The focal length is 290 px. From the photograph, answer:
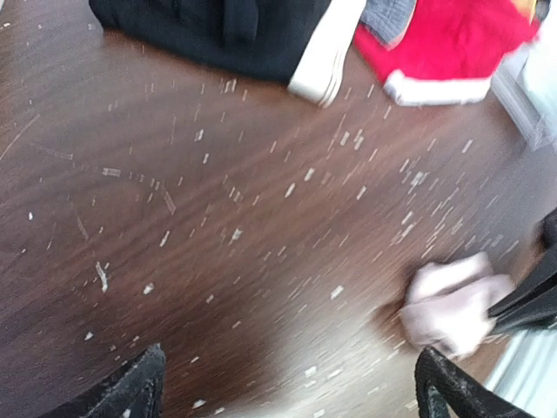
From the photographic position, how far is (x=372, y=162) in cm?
21.7

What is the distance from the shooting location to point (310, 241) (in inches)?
7.10

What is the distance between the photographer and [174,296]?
0.481 ft

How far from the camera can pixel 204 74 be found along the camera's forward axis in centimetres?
20.0

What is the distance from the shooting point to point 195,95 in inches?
7.52

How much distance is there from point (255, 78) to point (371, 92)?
0.110 meters

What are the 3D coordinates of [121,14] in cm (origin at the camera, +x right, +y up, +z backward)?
(-13.6, 16.7, -17.4)

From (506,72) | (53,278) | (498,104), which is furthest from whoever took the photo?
(506,72)

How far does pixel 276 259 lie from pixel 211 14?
19.2 centimetres

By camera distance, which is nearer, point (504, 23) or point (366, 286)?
point (366, 286)

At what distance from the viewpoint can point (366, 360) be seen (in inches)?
6.51

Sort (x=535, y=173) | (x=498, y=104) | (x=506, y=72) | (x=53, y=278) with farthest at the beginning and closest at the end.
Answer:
1. (x=506, y=72)
2. (x=498, y=104)
3. (x=535, y=173)
4. (x=53, y=278)

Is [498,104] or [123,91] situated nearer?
[123,91]

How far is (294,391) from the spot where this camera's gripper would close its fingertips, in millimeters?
72

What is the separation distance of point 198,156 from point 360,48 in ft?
0.686

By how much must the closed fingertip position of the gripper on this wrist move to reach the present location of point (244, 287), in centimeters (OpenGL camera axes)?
(-2.4, 1.3, -6.6)

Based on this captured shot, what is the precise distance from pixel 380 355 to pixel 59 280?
200 mm

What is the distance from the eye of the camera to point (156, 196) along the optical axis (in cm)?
16.1

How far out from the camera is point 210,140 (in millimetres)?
183

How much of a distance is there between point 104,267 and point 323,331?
0.131 meters

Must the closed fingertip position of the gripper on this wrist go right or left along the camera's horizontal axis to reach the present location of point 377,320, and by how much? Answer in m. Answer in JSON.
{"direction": "right", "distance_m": 0.058}

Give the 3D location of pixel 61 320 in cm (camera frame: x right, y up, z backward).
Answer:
(-12.4, -5.7, -12.1)

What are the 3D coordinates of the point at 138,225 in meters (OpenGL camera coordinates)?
(-0.084, -0.004, -0.153)

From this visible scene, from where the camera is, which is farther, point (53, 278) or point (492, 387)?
point (492, 387)

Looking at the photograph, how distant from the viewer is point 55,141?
0.149 metres

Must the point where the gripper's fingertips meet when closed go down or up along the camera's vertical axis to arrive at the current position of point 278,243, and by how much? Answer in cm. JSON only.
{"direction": "up", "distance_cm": 3.7}

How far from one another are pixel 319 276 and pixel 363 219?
5.2 centimetres
